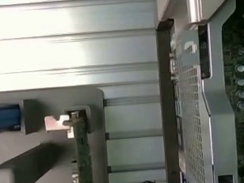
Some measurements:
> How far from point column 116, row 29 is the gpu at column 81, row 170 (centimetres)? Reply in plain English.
Measured in 3D, the distance from the gpu at column 81, row 170 to point column 116, row 29 is 16.8cm.
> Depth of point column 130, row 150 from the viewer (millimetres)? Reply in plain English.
Point column 130, row 150 has a depth from the camera of 367mm.
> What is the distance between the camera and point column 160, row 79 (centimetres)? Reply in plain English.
The range from the camera to point column 160, row 79 is 35.1cm.
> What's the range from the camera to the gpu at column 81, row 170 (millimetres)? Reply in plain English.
The gpu at column 81, row 170 has a depth from the camera of 292mm.
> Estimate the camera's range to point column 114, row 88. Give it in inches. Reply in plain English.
The depth of point column 114, row 88 is 14.5in.
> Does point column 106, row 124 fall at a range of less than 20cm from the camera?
no
